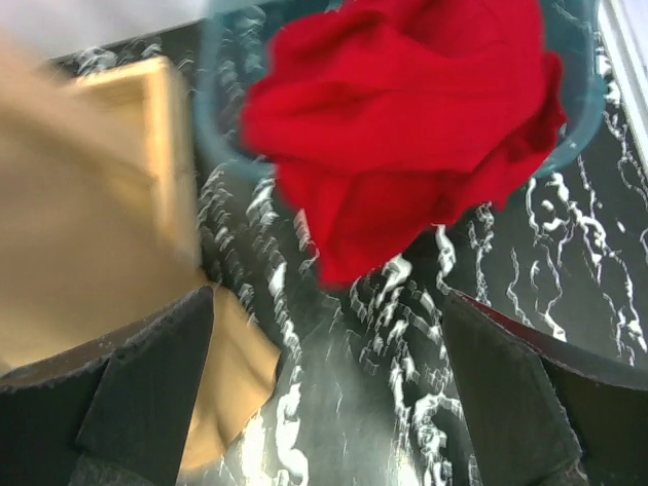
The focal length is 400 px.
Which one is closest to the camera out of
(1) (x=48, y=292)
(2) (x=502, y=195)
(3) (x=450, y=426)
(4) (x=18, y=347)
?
(4) (x=18, y=347)

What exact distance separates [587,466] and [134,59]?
60.6 cm

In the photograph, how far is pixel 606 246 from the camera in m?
0.389

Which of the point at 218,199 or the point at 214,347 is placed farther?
the point at 218,199

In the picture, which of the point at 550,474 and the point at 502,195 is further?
the point at 502,195

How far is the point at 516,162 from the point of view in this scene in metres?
0.324

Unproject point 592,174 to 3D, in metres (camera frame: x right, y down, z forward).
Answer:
(0.274, -0.070, 0.404)

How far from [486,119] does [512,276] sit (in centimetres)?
17.6

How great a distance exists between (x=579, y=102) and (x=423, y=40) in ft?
0.489

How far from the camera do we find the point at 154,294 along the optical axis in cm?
35.8

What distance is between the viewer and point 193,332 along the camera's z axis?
0.130 metres

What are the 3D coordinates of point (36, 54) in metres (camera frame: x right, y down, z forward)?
(-0.381, -0.250, 0.535)

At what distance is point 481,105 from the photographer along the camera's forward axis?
29.3 cm

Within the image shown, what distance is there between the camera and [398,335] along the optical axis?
404 millimetres

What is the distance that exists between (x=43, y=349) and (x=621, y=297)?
47.5cm

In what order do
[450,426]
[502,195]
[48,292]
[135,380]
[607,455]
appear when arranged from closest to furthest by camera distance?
[607,455], [135,380], [48,292], [502,195], [450,426]

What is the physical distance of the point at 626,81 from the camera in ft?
1.369

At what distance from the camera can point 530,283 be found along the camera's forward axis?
15.50 inches

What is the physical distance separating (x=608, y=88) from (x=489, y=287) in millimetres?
249

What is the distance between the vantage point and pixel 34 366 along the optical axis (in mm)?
81

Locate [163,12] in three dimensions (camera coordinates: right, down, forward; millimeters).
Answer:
(-199, -285, 498)

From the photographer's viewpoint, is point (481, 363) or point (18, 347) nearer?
point (481, 363)

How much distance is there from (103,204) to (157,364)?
0.910 feet
